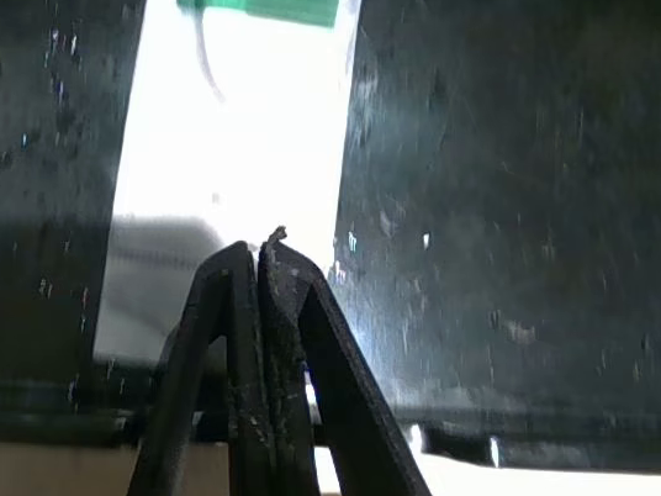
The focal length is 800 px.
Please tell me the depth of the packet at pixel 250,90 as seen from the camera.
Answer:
In camera coordinates, the packet at pixel 250,90 has a depth of 14.9 centimetres.
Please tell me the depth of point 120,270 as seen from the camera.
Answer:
In camera coordinates, point 120,270 has a depth of 14.3 centimetres.
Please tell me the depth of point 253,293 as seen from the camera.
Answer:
In camera coordinates, point 253,293 has a depth of 12.3 centimetres.
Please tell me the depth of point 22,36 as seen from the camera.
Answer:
In camera coordinates, point 22,36 has a depth of 14.7 centimetres.
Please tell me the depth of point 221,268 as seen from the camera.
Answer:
In camera coordinates, point 221,268 has a depth of 12.6 centimetres.
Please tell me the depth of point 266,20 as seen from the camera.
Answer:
In camera coordinates, point 266,20 has a depth of 15.1 centimetres.
